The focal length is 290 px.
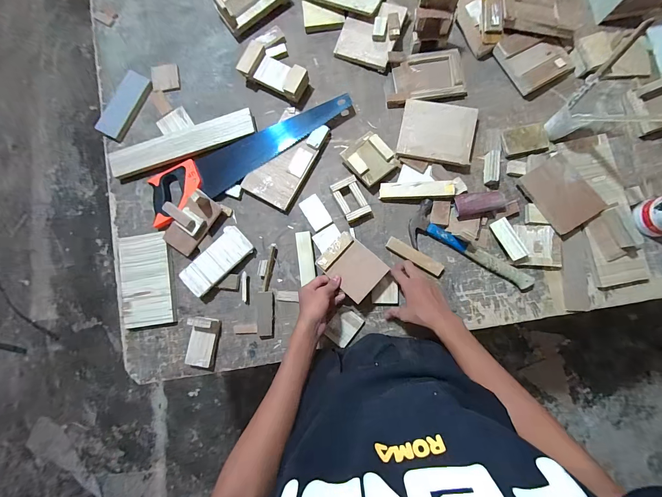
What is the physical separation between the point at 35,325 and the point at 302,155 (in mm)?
2010

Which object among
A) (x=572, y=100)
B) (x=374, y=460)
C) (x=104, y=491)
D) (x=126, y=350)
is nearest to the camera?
(x=374, y=460)

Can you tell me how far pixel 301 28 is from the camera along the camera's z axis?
0.729 meters

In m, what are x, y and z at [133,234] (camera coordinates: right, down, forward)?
(-0.487, -0.036, 0.723)

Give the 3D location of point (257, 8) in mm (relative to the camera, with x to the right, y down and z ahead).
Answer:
(-178, -579, 708)

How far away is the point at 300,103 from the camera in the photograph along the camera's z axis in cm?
70.6

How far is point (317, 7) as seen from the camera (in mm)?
705

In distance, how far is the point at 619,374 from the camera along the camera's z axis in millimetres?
1385

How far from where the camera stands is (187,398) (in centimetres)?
151.2

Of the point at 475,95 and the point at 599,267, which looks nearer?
the point at 599,267

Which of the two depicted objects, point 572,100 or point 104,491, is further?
point 104,491

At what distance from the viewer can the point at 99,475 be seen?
1.506 m

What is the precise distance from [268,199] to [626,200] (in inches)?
30.52

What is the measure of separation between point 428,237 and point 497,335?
3.481 feet

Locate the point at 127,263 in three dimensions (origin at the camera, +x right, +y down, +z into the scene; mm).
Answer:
(-468, 35, 674)

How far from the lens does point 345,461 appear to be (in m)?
0.266

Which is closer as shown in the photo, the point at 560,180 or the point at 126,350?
the point at 560,180

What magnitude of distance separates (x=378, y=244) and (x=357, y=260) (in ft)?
0.275

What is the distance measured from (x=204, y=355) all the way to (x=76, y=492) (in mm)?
1856

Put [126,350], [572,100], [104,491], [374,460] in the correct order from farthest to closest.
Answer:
1. [104,491]
2. [126,350]
3. [572,100]
4. [374,460]

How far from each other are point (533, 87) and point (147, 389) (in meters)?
2.016

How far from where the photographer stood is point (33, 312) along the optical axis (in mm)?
1647

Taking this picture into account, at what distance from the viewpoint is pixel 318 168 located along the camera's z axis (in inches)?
26.98
